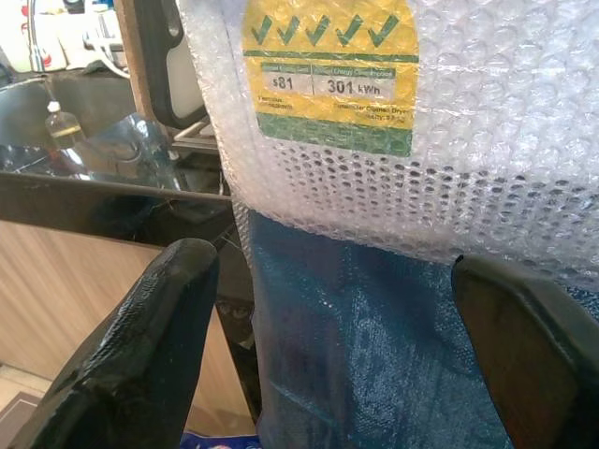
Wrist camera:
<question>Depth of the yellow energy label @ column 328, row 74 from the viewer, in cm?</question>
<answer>I'd say 16.2 cm.</answer>
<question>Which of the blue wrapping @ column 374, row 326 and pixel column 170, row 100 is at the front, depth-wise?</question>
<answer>Looks like the blue wrapping @ column 374, row 326.</answer>
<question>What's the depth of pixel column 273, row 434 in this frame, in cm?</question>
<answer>The camera is 43.6 cm from pixel column 273, row 434.</answer>
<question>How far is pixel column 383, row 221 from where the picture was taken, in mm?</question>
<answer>The camera is 206 mm from pixel column 383, row 221.</answer>
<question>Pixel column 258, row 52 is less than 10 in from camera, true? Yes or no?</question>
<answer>yes</answer>
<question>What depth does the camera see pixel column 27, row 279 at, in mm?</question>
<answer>Estimated at 698 mm.</answer>
